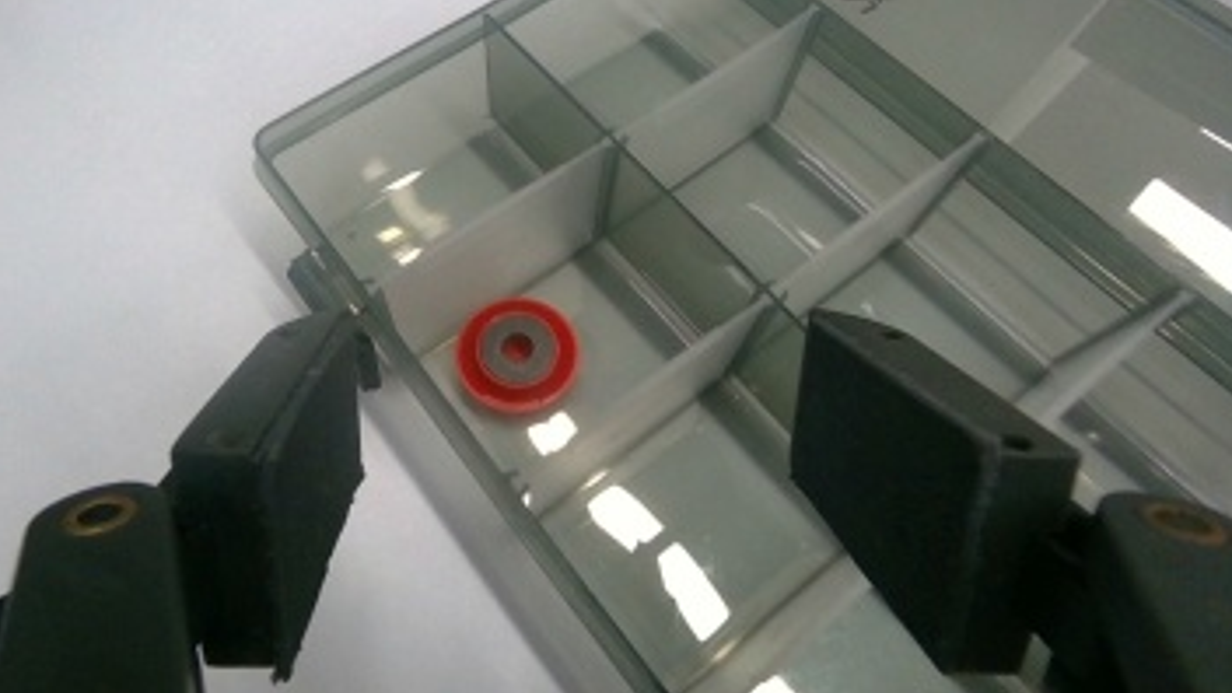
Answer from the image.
Do you know how wide the small red disc at (516,344) is? 2.8 cm
